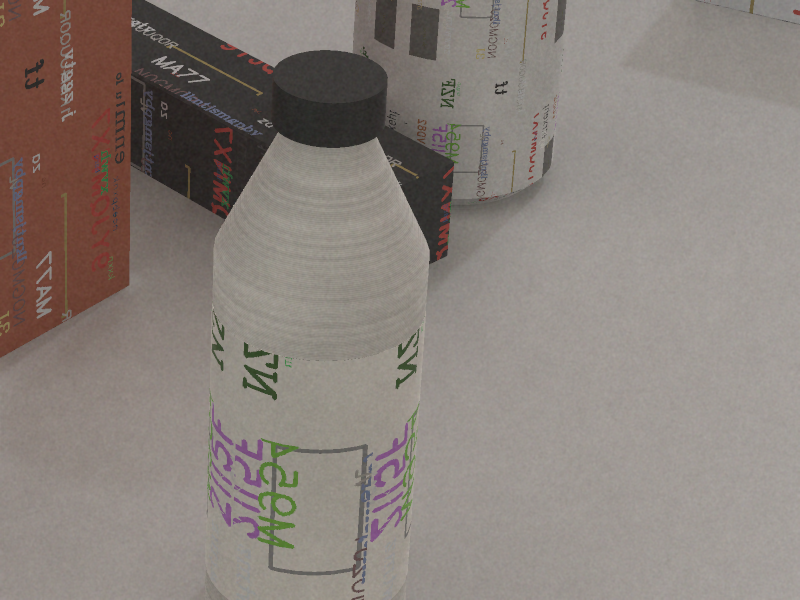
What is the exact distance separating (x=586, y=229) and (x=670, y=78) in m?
0.128

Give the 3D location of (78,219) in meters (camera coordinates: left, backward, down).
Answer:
(0.105, -0.961, -0.026)

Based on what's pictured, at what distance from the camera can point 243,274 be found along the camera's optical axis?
2.539 ft

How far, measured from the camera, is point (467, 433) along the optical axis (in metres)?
0.934

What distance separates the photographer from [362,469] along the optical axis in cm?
79.9

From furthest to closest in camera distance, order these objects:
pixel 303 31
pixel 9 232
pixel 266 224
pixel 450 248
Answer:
pixel 303 31, pixel 450 248, pixel 9 232, pixel 266 224

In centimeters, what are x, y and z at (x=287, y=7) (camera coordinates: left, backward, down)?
(4.5, -118.8, -11.8)

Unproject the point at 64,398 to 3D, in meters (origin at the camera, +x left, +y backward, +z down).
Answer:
(0.107, -0.938, 0.031)

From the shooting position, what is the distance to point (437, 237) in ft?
3.338

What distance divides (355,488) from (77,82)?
20.1 cm

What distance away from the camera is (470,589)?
864 millimetres

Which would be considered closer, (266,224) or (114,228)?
(266,224)

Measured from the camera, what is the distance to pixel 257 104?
1.033m

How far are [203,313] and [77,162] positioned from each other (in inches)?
2.83

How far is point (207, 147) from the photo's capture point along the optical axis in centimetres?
103.2

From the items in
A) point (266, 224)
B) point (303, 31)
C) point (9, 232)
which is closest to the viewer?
point (266, 224)

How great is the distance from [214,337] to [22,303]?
0.173 m

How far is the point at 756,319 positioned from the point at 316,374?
0.875 ft

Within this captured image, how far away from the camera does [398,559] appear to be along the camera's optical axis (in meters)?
0.829

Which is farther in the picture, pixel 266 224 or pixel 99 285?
pixel 99 285

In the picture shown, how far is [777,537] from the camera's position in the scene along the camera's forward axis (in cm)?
89.5

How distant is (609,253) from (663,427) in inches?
4.29
